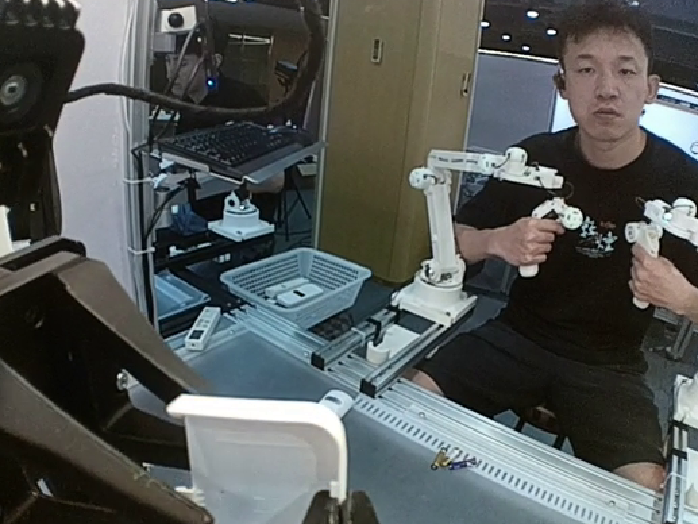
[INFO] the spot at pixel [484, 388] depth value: 868 millimetres
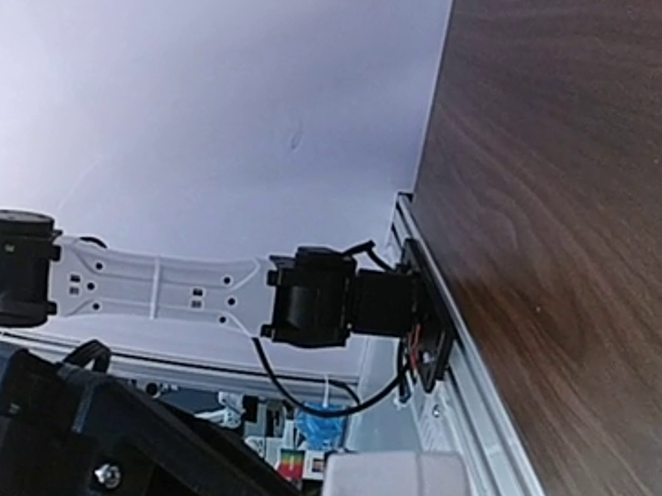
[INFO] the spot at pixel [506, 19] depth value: 454 millimetres
